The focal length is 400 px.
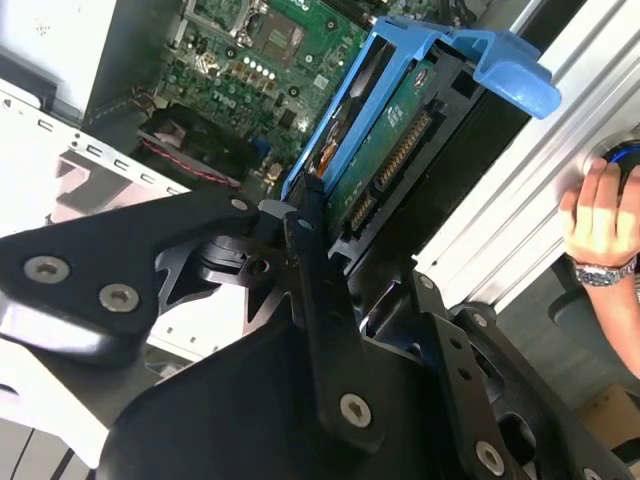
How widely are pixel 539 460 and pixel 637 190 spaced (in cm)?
44.3

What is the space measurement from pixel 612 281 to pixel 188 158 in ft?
1.750

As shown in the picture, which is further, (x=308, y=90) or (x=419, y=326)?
(x=308, y=90)

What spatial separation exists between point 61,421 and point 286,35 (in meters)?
0.405

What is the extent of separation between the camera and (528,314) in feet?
5.652

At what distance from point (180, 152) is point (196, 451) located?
29.6 centimetres

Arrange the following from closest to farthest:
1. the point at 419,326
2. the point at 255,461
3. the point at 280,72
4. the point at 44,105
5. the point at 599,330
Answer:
1. the point at 255,461
2. the point at 419,326
3. the point at 44,105
4. the point at 280,72
5. the point at 599,330

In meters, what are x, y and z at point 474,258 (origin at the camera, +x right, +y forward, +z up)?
(0.216, 0.546, -0.028)

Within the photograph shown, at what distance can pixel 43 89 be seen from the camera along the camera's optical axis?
0.948 feet

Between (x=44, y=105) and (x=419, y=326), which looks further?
(x=44, y=105)

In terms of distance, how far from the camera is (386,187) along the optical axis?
4.79 inches

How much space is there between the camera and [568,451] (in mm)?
80

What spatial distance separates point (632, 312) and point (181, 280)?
0.665 m

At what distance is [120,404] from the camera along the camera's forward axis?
0.061 m

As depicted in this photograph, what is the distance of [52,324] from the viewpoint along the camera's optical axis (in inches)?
2.38

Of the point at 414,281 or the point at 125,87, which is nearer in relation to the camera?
the point at 414,281

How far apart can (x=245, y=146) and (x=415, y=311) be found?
0.331m

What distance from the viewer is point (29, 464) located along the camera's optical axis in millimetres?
1092

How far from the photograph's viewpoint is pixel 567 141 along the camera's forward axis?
45.7 cm

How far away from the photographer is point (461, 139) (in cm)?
11.2

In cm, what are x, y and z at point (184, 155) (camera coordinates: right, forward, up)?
(-10.7, 31.8, 6.6)

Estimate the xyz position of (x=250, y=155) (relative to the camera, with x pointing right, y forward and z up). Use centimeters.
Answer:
(-6.9, 40.3, 8.4)

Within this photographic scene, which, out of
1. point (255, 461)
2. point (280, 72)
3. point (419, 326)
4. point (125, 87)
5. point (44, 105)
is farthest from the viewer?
point (280, 72)
